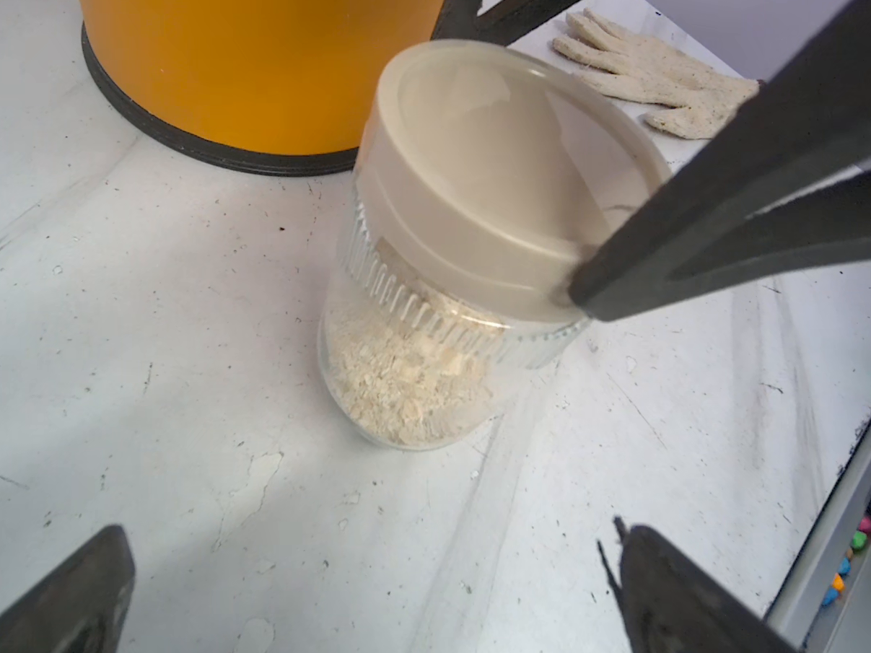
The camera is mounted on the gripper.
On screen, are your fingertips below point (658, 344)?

yes

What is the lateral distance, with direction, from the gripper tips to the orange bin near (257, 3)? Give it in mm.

left by 57

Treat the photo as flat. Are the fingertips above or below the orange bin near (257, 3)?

below

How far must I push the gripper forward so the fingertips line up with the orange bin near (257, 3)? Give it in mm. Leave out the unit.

185

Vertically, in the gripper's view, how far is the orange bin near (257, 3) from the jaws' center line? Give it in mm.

up by 93

